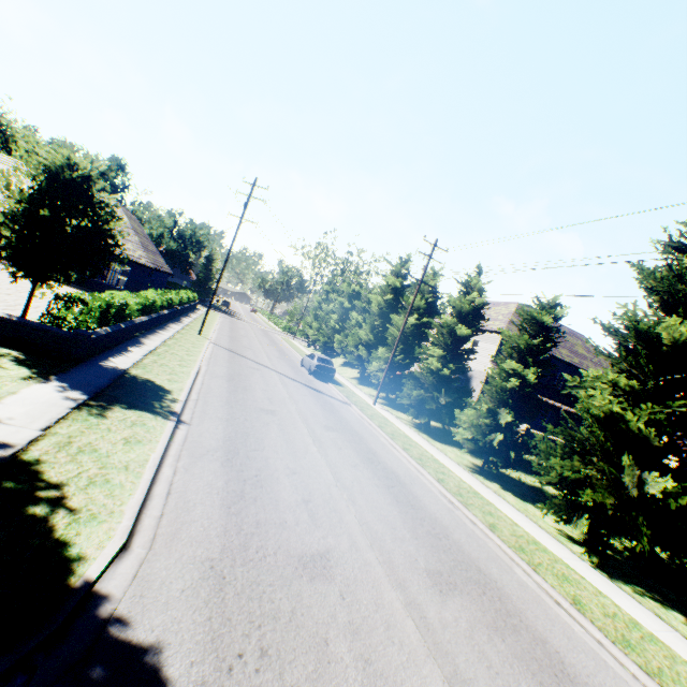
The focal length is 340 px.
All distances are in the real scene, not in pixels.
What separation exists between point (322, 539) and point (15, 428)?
6068 millimetres

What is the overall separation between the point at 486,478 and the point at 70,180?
19.7 meters

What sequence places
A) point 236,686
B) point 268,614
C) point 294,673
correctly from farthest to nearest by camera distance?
point 268,614 → point 294,673 → point 236,686

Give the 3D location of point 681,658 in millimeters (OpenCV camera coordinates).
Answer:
(6907, 6445, 7027)

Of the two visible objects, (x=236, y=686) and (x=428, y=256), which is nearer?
(x=236, y=686)

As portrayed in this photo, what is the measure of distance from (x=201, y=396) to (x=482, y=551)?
9890 mm

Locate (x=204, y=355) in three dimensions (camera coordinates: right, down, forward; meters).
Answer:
(-7.72, 0.69, 19.08)

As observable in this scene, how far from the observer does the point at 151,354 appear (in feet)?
48.8

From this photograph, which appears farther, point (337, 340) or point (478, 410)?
point (337, 340)

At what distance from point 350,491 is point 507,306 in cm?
2998

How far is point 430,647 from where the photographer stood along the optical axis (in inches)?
199

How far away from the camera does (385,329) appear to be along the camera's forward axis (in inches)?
1251

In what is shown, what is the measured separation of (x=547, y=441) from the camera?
1234 centimetres

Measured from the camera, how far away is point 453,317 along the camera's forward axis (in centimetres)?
2162

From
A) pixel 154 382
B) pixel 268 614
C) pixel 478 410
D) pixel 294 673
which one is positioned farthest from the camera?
pixel 478 410

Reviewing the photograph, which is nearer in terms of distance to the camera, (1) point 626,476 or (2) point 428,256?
(1) point 626,476

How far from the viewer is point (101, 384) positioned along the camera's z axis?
973 centimetres

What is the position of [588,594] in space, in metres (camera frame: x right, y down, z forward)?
(5.90, 6.03, 8.27)

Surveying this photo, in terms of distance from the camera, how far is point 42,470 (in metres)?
5.52

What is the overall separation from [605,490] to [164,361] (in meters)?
16.7

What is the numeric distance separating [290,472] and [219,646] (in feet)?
16.4

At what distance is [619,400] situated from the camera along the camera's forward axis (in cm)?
1117

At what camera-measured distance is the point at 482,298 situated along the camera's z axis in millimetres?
20500
